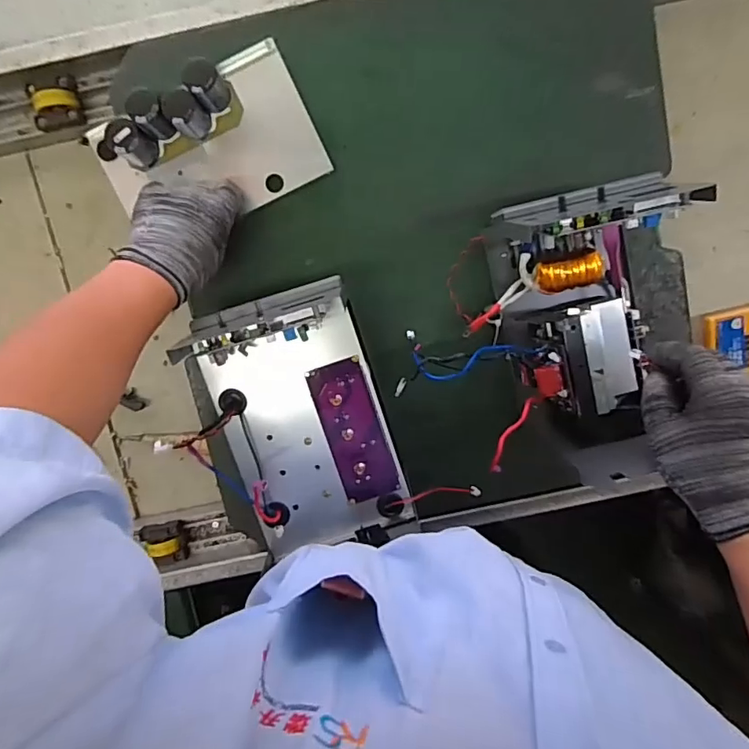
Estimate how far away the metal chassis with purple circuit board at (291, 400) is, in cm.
47.4
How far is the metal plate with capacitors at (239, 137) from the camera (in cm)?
54.6
